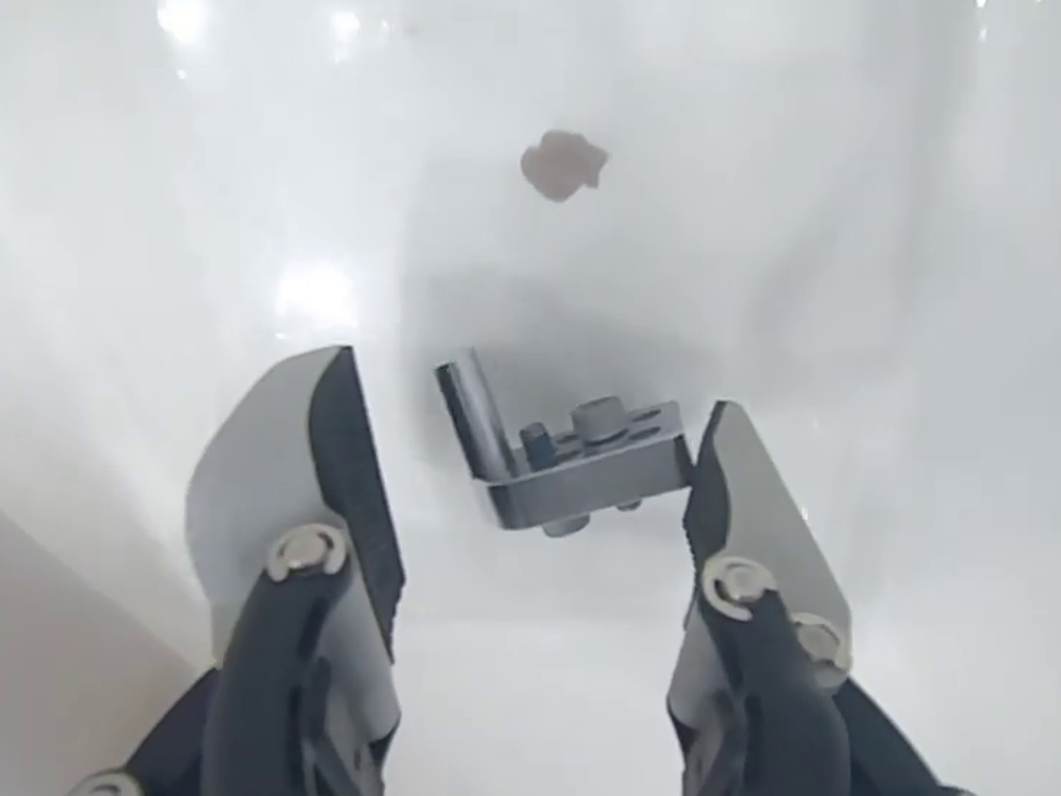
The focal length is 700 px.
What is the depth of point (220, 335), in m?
0.13
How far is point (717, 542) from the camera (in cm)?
10.0
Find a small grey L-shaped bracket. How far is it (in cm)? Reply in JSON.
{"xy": [569, 466], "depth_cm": 12.1}
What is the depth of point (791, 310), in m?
0.12
